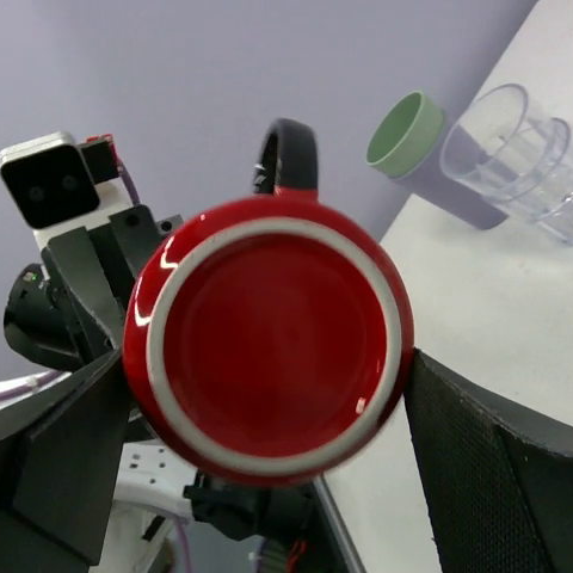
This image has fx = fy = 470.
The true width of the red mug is 0.075 m.
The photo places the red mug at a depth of 0.127 m.
